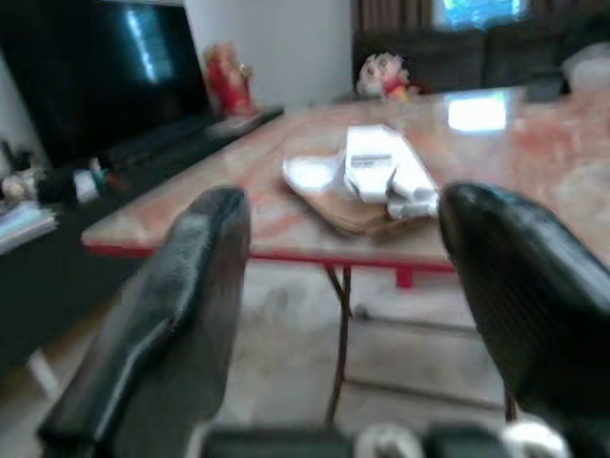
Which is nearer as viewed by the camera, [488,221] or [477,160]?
[488,221]

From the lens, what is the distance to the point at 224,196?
0.086 m

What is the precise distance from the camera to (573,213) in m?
0.370

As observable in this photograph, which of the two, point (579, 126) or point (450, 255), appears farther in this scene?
point (579, 126)

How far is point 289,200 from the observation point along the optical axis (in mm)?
512

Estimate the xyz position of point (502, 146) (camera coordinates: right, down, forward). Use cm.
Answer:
(29.4, -11.3, 57.8)

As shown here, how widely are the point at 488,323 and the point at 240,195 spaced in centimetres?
6.1

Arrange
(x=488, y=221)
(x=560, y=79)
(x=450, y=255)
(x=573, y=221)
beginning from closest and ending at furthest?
1. (x=488, y=221)
2. (x=450, y=255)
3. (x=573, y=221)
4. (x=560, y=79)

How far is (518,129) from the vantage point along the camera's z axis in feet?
2.116

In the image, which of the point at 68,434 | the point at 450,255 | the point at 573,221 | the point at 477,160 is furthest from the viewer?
the point at 477,160

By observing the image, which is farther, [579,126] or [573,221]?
[579,126]

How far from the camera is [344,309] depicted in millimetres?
911

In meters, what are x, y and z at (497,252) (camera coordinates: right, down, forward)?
(0.036, 0.006, 0.074)

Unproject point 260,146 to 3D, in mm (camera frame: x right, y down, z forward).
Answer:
(-93, -161, 823)

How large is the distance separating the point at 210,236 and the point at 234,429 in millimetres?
31

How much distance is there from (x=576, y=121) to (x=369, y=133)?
0.345 m

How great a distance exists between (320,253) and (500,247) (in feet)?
1.002

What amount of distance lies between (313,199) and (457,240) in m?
0.362

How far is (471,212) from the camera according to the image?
83 mm

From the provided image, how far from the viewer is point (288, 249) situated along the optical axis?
0.393 m

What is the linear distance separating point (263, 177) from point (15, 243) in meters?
0.768

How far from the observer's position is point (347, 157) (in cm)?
47.0

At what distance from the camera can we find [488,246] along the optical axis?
0.250 feet
